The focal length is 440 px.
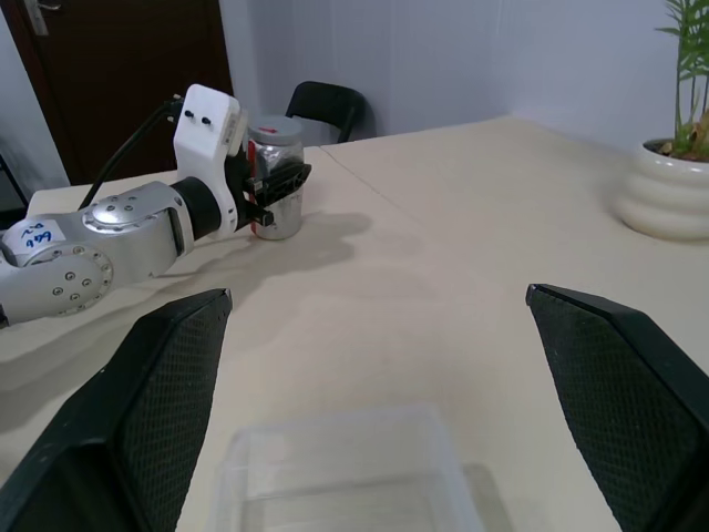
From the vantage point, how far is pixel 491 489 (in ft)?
0.704

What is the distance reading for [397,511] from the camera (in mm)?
208

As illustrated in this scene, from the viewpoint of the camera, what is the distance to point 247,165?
1.138 ft

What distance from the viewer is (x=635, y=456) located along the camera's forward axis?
0.067 m

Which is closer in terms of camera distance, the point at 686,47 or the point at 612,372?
the point at 612,372

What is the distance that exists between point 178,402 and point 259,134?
328 millimetres

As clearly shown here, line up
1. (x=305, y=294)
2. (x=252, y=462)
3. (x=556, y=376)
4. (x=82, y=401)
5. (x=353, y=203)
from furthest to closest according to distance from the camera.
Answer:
(x=353, y=203), (x=305, y=294), (x=252, y=462), (x=556, y=376), (x=82, y=401)

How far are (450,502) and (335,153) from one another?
1.817 feet

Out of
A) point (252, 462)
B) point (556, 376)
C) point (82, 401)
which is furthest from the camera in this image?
point (252, 462)

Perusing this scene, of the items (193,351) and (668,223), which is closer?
(193,351)

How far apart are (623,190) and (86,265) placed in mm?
481

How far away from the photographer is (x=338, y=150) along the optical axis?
69.5 cm

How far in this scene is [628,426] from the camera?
0.068 metres

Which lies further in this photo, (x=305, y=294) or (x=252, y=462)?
(x=305, y=294)

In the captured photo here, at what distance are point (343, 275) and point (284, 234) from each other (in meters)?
0.087

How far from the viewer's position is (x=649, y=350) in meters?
0.067

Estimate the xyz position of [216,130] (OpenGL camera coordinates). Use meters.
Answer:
(-0.092, 0.094, -0.310)

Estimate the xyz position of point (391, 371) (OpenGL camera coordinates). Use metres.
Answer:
(0.029, -0.070, -0.286)

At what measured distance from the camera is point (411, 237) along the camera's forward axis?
1.448 feet

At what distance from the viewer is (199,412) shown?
8.2 cm

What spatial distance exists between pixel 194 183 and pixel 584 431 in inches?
12.02

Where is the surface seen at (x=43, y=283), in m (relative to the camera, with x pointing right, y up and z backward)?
(-0.174, -0.011, -0.250)

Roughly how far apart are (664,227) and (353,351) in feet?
1.085
